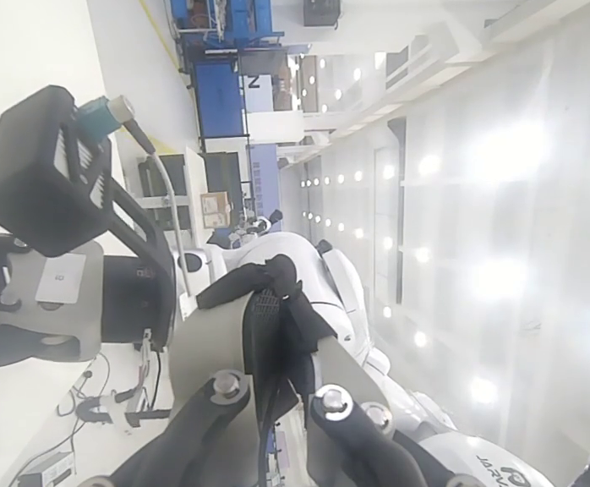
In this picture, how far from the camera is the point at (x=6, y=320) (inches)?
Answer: 7.5 in
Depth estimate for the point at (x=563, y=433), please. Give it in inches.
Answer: 148.1 in
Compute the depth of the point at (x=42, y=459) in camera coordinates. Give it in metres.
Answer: 1.383 m
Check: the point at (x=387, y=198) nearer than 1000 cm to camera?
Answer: yes
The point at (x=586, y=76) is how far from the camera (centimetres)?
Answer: 422.1 cm
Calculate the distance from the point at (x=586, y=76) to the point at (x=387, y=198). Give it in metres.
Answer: 3.166 m
